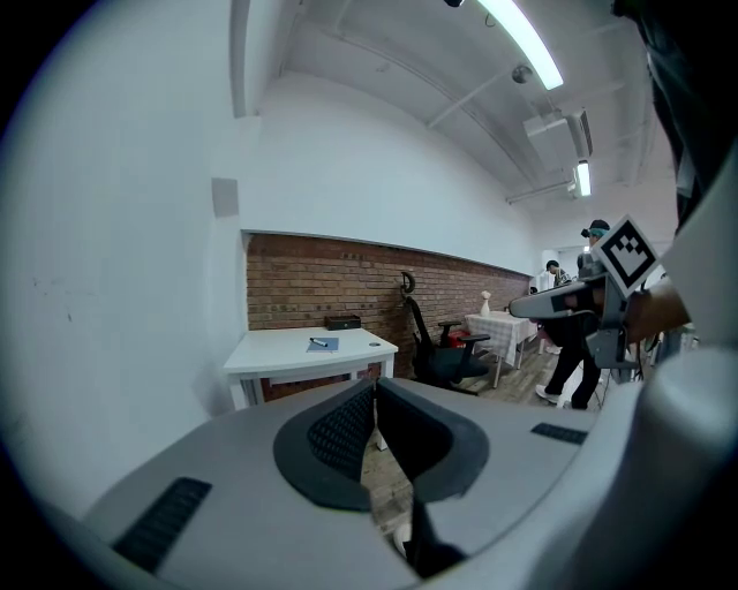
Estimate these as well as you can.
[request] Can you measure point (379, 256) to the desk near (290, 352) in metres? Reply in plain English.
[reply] The desk near (290, 352) lies at a distance from point (379, 256) of about 1.08 metres.
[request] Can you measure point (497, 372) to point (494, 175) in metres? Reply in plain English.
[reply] Point (494, 175) lies at a distance from point (497, 372) of about 3.27 metres.
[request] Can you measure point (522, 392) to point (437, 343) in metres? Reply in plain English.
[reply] Point (437, 343) lies at a distance from point (522, 392) of about 1.11 metres.
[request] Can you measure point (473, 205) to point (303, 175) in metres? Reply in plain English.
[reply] Point (303, 175) lies at a distance from point (473, 205) of about 2.12 metres.
